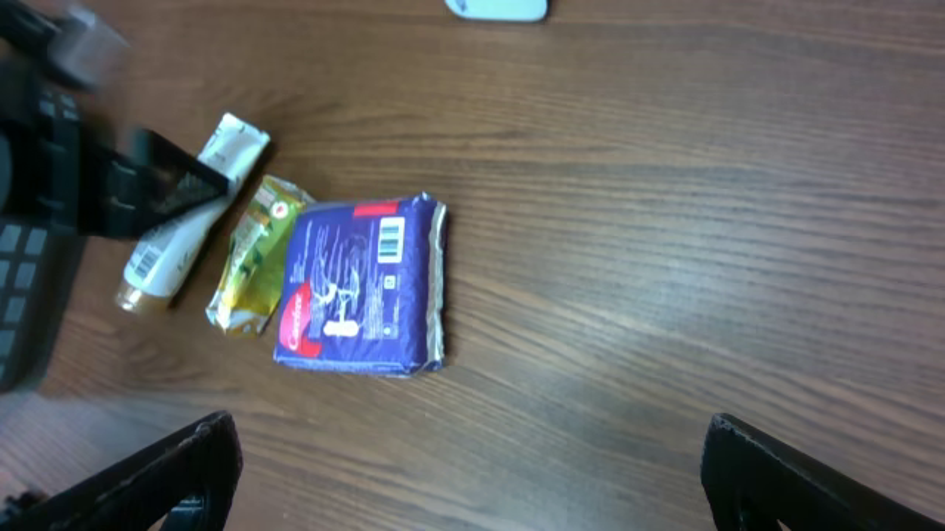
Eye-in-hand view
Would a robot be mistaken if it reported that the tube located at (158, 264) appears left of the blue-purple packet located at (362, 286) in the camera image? no
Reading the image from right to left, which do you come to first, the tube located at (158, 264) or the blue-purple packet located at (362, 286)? the blue-purple packet
